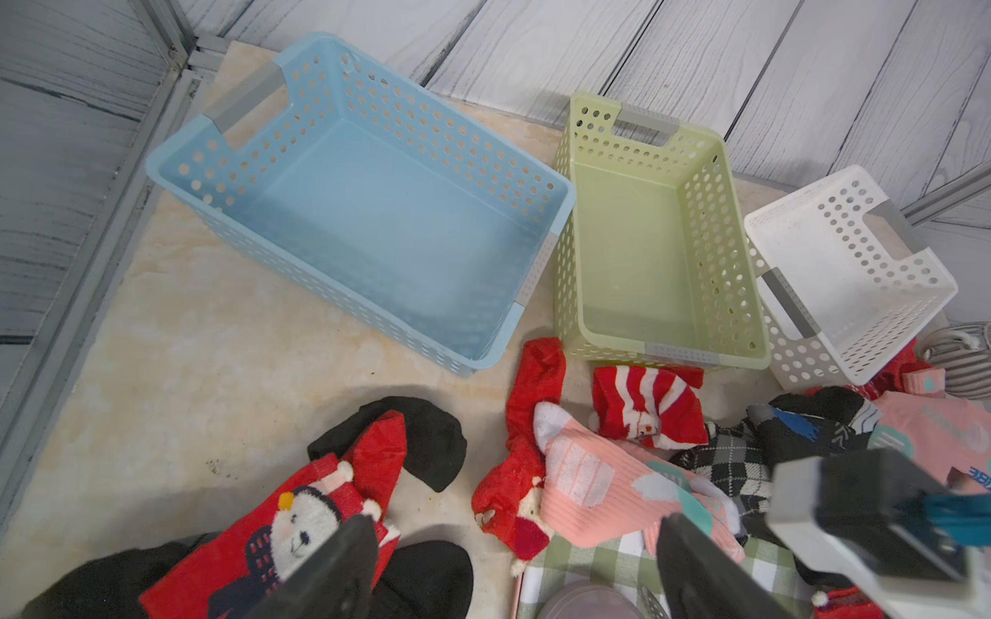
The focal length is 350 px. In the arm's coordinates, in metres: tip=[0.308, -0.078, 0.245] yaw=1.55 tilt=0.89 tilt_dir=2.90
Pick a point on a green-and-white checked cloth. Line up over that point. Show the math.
Green-and-white checked cloth: pixel (617, 564)
Spot straight below the gripper: (438, 495)
Error right in the image ≈ 0.160 m
Error up in the image ≈ -0.054 m
Image right, in the arm's axes = (cos(yaw), sin(yaw)) = (cos(1.55), sin(1.55)) = (0.021, 1.000)
Image up, in the arm's axes = (-sin(yaw), cos(yaw)) = (-1.000, 0.021)
Move = error right · image right + error up · image up = 0.160 · (0.021, 1.000) + (-0.054) · (-1.000, 0.021) = (0.057, 0.159) m
New position = tip + move = (0.308, -0.078) + (0.057, 0.159) = (0.365, 0.081) m
Length of the move = √(0.057² + 0.159²) = 0.169 m
Lined up before the move (within 0.02 m)? 0.169 ≥ 0.02, so no
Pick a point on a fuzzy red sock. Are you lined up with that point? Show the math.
Fuzzy red sock: pixel (507, 493)
Spot straight below the gripper: (438, 495)
Error right in the image ≈ 0.051 m
Error up in the image ≈ 0.002 m
Image right, in the arm's axes = (cos(yaw), sin(yaw)) = (cos(1.55), sin(1.55)) = (0.021, 1.000)
Image up, in the arm's axes = (-sin(yaw), cos(yaw)) = (-1.000, 0.021)
Move = error right · image right + error up · image up = 0.051 · (0.021, 1.000) + 0.002 · (-1.000, 0.021) = (-0.001, 0.051) m
New position = tip + move = (0.308, -0.078) + (-0.001, 0.051) = (0.307, -0.027) m
Length of the move = √((-0.001)² + 0.051²) = 0.051 m
Lined up (within 0.02 m)? 0.051 ≥ 0.02, so no
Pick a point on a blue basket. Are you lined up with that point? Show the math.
Blue basket: pixel (377, 196)
Spot straight below the gripper: (438, 495)
Error right in the image ≈ -0.088 m
Error up in the image ≈ 0.282 m
Image right, in the arm's axes = (cos(yaw), sin(yaw)) = (cos(1.55), sin(1.55)) = (0.021, 1.000)
Image up, in the arm's axes = (-sin(yaw), cos(yaw)) = (-1.000, 0.021)
Move = error right · image right + error up · image up = -0.088 · (0.021, 1.000) + 0.282 · (-1.000, 0.021) = (-0.284, -0.082) m
New position = tip + move = (0.308, -0.078) + (-0.284, -0.082) = (0.024, -0.160) m
Length of the move = √((-0.284)² + (-0.082)²) = 0.296 m
Lined up (within 0.02 m)? 0.296 ≥ 0.02, so no
